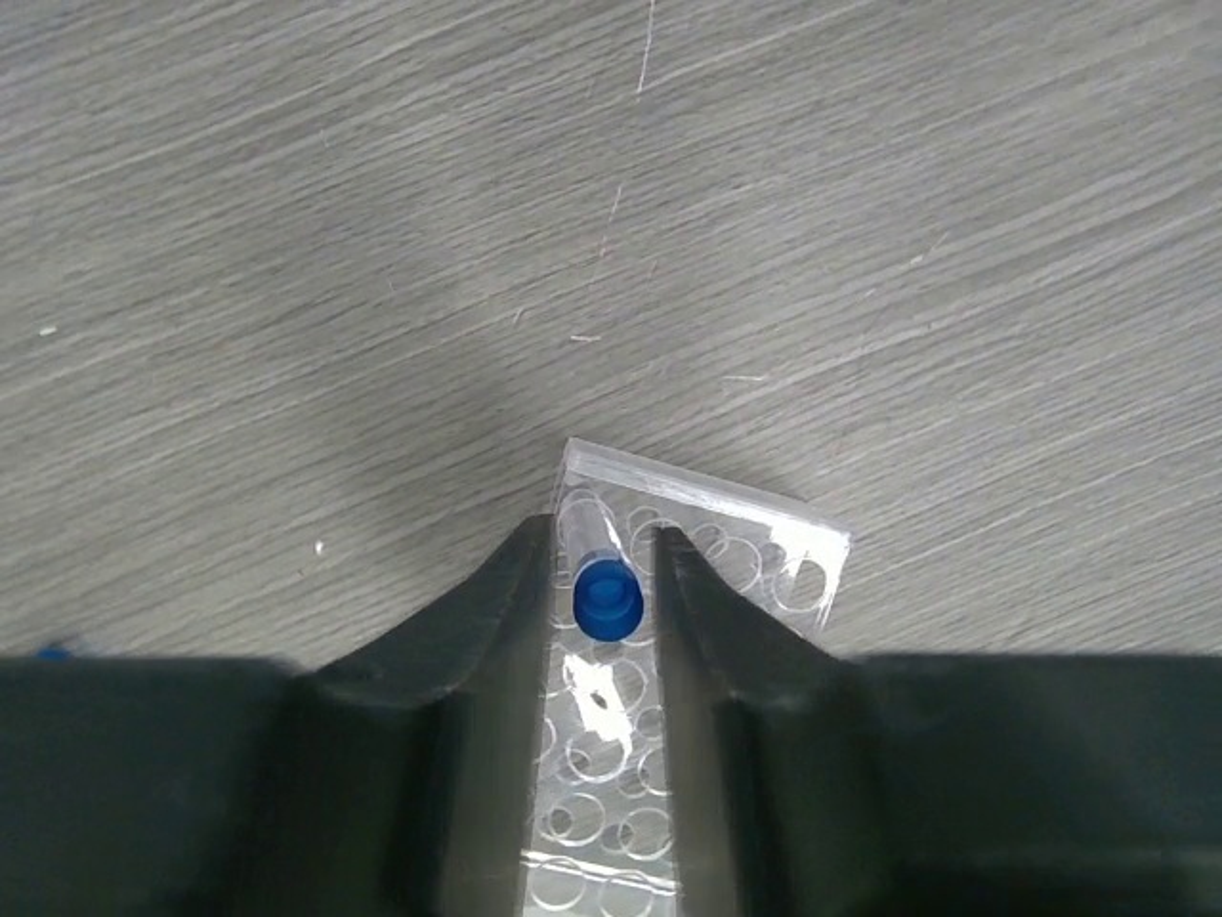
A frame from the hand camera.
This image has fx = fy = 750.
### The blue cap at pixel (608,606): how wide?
Looks like 12 millimeters.

